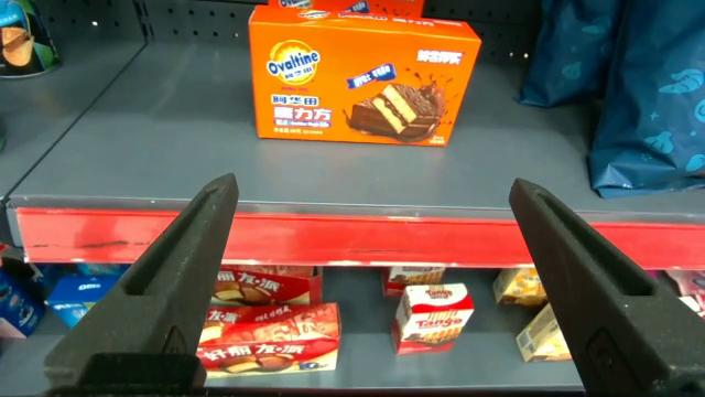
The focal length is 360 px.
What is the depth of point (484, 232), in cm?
28.3
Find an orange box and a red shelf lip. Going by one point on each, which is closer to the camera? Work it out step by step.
Orange box: at (360, 75), depth ≈ 28.9 cm
Red shelf lip: at (69, 235), depth ≈ 25.8 cm
Comparison: 25.8 < 28.9
Closer to the camera: red shelf lip
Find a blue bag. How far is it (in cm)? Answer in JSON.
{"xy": [647, 156], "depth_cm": 30.1}
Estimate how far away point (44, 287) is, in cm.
61.1
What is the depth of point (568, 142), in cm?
36.4
